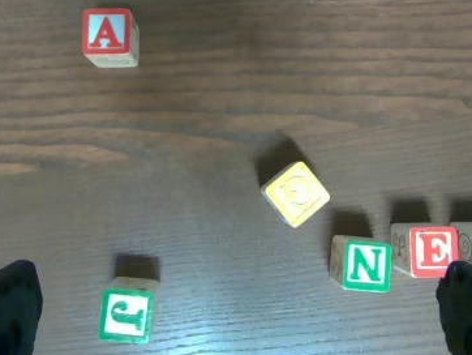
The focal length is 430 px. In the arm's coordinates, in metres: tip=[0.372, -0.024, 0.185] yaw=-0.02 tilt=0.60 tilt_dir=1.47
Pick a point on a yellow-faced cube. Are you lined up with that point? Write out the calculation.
Yellow-faced cube: at (295, 193)
Going straight down, the gripper lands at: (217, 227)
Error right in the image ≈ 0.047 m
Error up in the image ≈ 0.023 m
Image right, in the arm's axes = (cos(yaw), sin(yaw)) = (cos(-0.02), sin(-0.02)) = (1.000, -0.020)
Image up, in the arm's axes = (-sin(yaw), cos(yaw)) = (0.020, 1.000)
Move = error right · image right + error up · image up = 0.047 · (1.000, -0.020) + 0.023 · (0.020, 1.000) = (0.047, 0.022) m
New position = tip + move = (0.372, -0.024) + (0.047, 0.022) = (0.419, -0.002) m
Length of the move = √(0.047² + 0.022²) = 0.052 m
Lined up (within 0.02 m)? 0.052 ≥ 0.02, so no
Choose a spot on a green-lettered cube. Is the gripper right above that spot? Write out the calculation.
Green-lettered cube: at (359, 259)
Going straight down, the gripper lands at: (217, 227)
Error right in the image ≈ 0.086 m
Error up in the image ≈ -0.016 m
Image right, in the arm's axes = (cos(yaw), sin(yaw)) = (cos(-0.02), sin(-0.02)) = (1.000, -0.020)
Image up, in the arm's axes = (-sin(yaw), cos(yaw)) = (0.020, 1.000)
Move = error right · image right + error up · image up = 0.086 · (1.000, -0.020) + (-0.016) · (0.020, 1.000) = (0.086, -0.018) m
New position = tip + move = (0.372, -0.024) + (0.086, -0.018) = (0.458, -0.042) m
Length of the move = √(0.086² + (-0.018)²) = 0.088 m
Lined up (within 0.02 m)? 0.088 ≥ 0.02, so no
